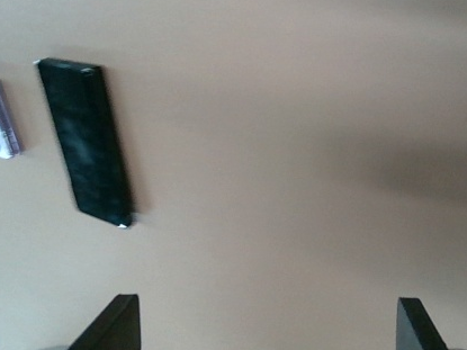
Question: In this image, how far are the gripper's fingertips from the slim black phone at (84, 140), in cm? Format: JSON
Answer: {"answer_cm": 29.4}

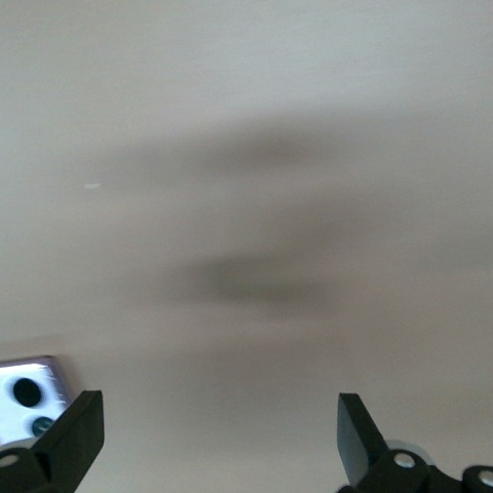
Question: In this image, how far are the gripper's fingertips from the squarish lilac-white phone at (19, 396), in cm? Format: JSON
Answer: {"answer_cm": 25.4}

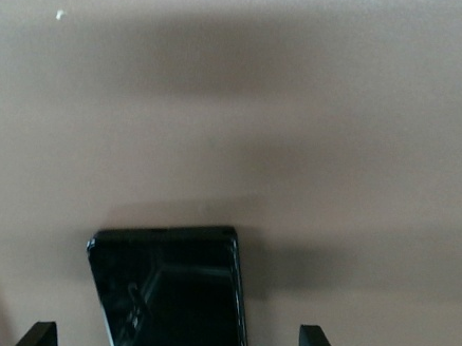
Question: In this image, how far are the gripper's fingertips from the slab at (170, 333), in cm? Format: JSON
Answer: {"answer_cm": 4.6}

